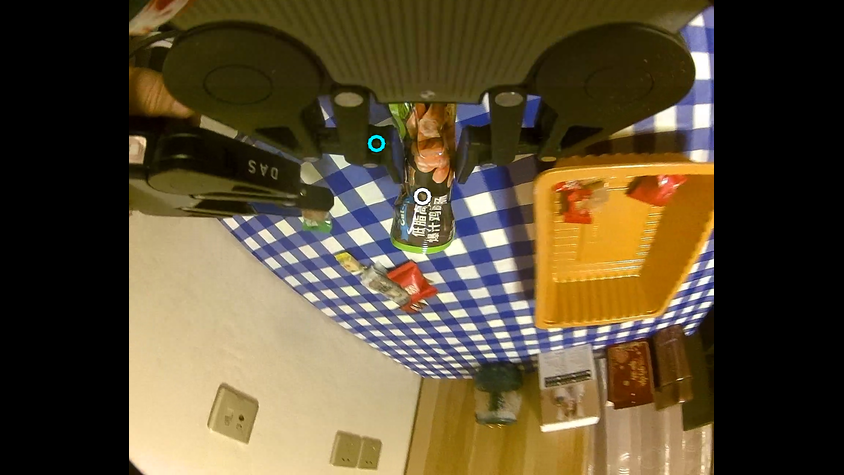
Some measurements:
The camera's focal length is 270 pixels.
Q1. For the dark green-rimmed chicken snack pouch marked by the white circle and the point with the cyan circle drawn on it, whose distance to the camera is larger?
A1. dark green-rimmed chicken snack pouch marked by the white circle

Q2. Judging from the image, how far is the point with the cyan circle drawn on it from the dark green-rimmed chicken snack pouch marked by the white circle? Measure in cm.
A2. 6.2

